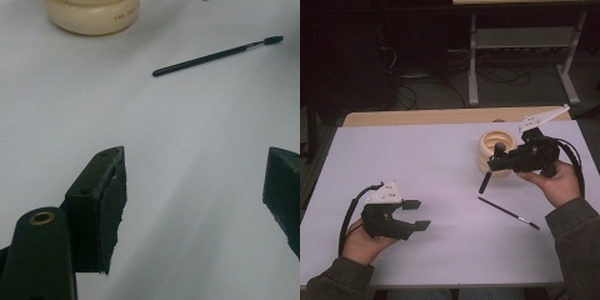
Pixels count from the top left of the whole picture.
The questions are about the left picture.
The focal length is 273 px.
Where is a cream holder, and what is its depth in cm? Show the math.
Position in the image: (91, 14)
Edge pixels: (49, 18), (136, 18)
Span in pixels = 136 - 49 = 87 px
Actual span ≈ 9.0 cm
Distance from the camera = focal length * actual span / span in pixels = 273 * 9.0 / 87 = 28.2 cm
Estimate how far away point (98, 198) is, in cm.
7.1
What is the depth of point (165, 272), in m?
0.161
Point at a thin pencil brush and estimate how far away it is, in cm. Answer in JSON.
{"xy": [216, 56], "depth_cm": 28.3}
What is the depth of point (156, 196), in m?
0.189
